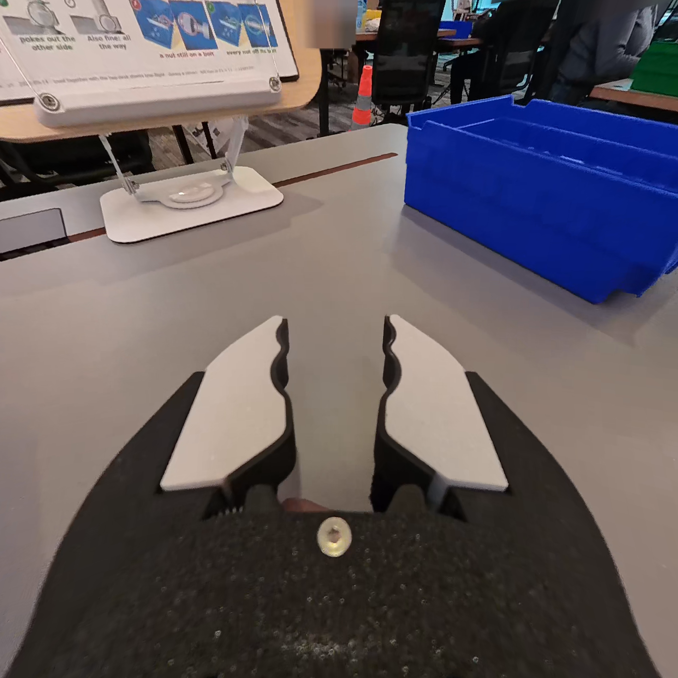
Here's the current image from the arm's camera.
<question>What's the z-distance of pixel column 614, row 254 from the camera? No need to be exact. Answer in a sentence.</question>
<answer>Seen from the camera, pixel column 614, row 254 lies at a depth of 24 centimetres.</answer>
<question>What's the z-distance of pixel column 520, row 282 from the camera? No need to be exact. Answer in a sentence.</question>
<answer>Seen from the camera, pixel column 520, row 282 lies at a depth of 29 centimetres.</answer>
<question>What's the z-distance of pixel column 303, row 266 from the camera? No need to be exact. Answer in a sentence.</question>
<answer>Seen from the camera, pixel column 303, row 266 lies at a depth of 31 centimetres.</answer>
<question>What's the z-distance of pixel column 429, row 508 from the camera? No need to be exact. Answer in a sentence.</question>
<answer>Seen from the camera, pixel column 429, row 508 lies at a depth of 7 centimetres.</answer>
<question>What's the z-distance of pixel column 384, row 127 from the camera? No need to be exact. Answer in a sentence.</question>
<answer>Seen from the camera, pixel column 384, row 127 lies at a depth of 66 centimetres.</answer>
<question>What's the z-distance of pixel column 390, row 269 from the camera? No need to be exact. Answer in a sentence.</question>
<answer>Seen from the camera, pixel column 390, row 269 lies at a depth of 31 centimetres.</answer>
